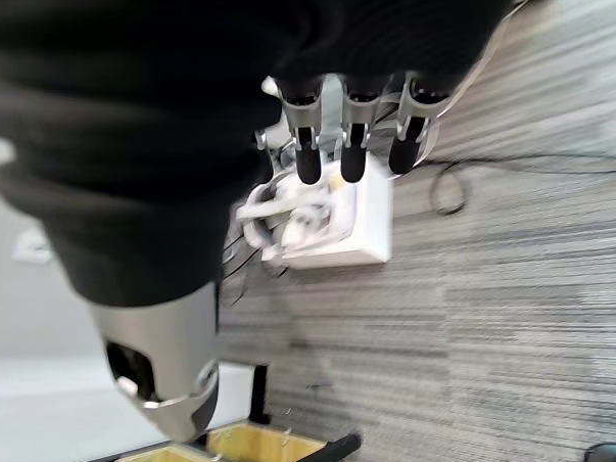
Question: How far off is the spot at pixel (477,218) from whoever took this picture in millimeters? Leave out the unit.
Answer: 592

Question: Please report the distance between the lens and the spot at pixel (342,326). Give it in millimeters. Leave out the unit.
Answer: 695

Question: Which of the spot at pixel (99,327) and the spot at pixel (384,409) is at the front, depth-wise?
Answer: spot at pixel (99,327)

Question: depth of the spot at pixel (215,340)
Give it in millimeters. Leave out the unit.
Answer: 78

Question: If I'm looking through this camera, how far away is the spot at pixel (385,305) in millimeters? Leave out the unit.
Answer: 648

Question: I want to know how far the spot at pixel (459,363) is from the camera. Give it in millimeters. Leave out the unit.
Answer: 557

